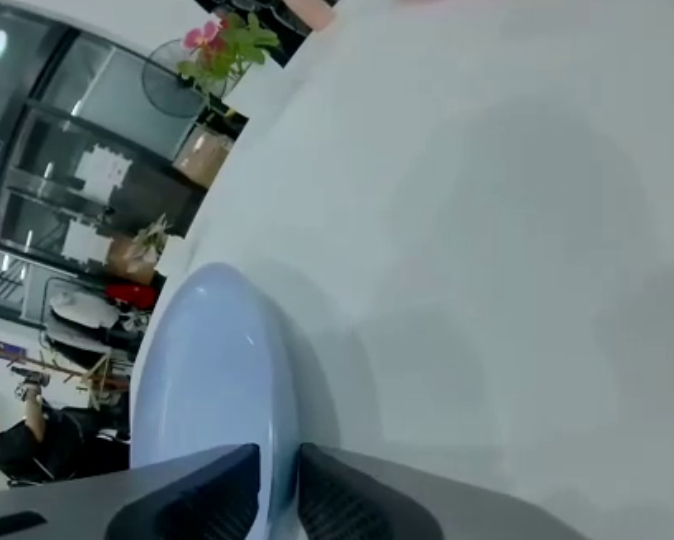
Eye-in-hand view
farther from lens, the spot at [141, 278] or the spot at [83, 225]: the spot at [141, 278]
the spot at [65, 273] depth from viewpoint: 2.1m
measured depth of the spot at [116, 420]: 1.4m
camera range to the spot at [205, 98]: 2.5m
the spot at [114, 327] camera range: 2.4m
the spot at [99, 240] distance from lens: 2.3m
